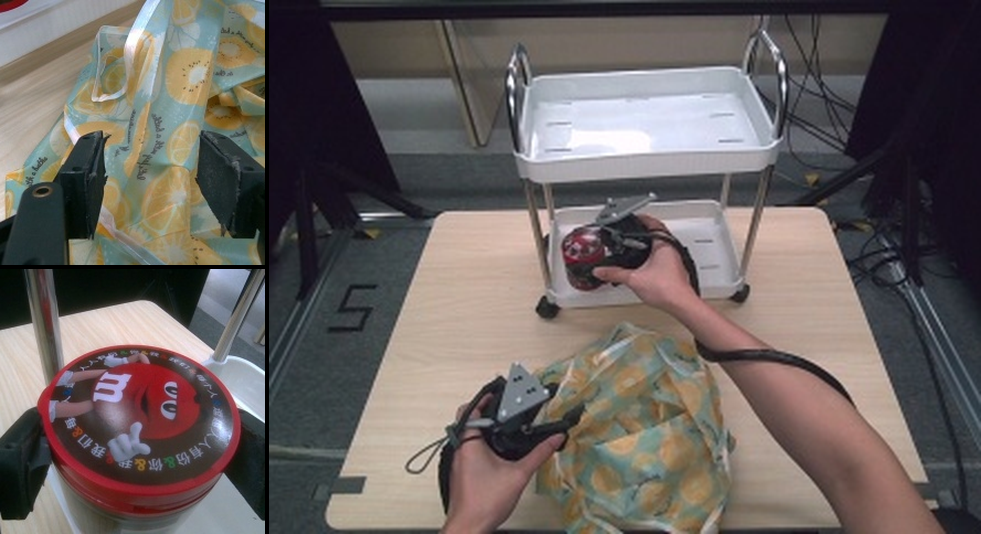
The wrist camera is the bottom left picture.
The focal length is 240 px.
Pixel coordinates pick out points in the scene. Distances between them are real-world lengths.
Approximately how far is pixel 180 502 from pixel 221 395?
0.134ft

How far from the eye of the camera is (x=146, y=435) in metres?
0.074

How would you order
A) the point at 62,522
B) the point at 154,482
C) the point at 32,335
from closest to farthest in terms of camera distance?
the point at 154,482
the point at 62,522
the point at 32,335

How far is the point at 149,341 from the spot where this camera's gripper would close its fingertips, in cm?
28.0

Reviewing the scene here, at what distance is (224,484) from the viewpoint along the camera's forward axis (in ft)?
0.643

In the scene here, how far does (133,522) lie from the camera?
0.073m

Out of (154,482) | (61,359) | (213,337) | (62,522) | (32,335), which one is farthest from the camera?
(213,337)

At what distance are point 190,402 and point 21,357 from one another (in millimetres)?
298

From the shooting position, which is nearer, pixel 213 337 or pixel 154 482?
pixel 154 482

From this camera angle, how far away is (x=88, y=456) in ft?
0.224

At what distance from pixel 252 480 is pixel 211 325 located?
156.7 centimetres

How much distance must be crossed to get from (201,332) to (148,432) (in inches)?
58.94

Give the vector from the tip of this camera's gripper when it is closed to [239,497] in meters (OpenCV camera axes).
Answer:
(0.083, 0.067, 0.078)

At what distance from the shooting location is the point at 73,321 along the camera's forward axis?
0.391 meters

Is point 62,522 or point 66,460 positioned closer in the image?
point 66,460

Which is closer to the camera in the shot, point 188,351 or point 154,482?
point 154,482

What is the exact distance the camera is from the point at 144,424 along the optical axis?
77 millimetres

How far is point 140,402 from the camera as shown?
8.3 centimetres

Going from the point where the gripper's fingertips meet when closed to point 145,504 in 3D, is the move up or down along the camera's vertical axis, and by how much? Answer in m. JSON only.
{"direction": "down", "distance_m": 0.022}

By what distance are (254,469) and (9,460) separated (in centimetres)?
7.4

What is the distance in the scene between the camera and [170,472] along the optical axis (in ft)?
0.222

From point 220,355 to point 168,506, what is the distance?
0.625 ft

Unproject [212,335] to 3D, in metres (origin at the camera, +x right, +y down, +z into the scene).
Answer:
(0.459, -0.381, 1.436)

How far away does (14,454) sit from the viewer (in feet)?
0.201

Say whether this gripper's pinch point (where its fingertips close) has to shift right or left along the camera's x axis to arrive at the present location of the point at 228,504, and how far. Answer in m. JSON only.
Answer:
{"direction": "right", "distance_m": 0.074}

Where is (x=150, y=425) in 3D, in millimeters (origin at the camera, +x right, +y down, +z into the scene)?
(6, 7, 77)

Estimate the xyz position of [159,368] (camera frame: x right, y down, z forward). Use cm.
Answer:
(1.0, -1.3, 9.4)
